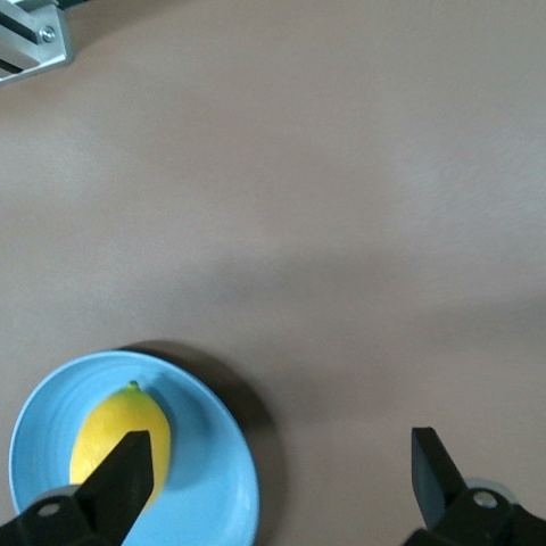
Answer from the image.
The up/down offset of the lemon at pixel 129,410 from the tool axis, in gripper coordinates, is 4.1 centimetres down.
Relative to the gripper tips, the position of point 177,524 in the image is lower.
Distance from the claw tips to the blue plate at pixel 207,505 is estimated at 18.9 centimetres.
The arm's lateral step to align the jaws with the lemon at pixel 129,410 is 10.6 centimetres to the left.
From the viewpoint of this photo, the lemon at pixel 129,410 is 28.2 centimetres away.
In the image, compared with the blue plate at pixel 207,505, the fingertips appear higher.
